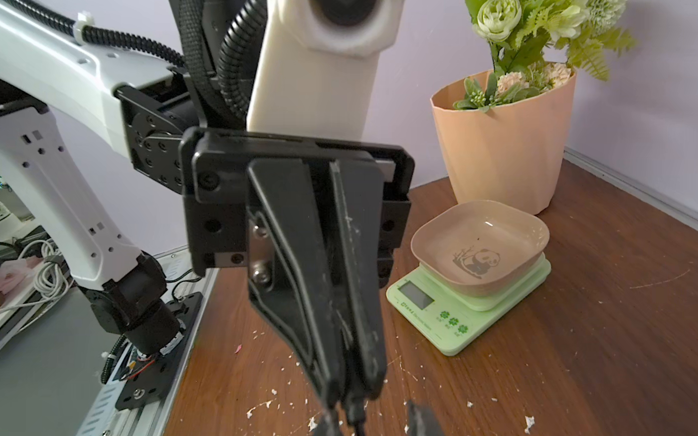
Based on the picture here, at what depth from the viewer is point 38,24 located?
251 millimetres

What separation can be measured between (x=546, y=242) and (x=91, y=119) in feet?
1.406

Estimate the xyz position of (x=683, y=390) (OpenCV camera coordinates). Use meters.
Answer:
(0.289, 0.140, 0.269)

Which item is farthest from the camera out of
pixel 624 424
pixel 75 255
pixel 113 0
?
pixel 113 0

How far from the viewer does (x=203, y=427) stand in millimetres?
392

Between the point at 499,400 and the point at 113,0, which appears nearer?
the point at 499,400

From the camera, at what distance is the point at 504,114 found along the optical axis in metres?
0.419

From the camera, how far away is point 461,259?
0.429 meters

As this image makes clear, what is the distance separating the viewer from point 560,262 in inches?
16.73

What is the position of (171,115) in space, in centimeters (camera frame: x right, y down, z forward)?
(-11.4, -6.1, 22.7)

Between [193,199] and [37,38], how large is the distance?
0.678ft

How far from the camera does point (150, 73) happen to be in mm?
246

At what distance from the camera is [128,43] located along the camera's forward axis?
10.15 inches

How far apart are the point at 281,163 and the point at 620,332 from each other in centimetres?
38.4

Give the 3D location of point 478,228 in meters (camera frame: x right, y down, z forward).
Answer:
(0.180, 0.014, 0.457)

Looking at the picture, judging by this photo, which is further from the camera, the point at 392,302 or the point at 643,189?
the point at 643,189

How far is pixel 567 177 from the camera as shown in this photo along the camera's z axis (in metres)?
0.572

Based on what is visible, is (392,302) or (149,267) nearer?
(392,302)

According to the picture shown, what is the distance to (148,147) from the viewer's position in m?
0.241

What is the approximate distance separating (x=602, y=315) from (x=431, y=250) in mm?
198

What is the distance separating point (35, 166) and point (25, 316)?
0.557 metres

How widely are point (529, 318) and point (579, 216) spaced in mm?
207

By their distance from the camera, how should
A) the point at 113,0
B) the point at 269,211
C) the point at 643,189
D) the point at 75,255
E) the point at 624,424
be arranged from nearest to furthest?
the point at 269,211
the point at 624,424
the point at 75,255
the point at 643,189
the point at 113,0
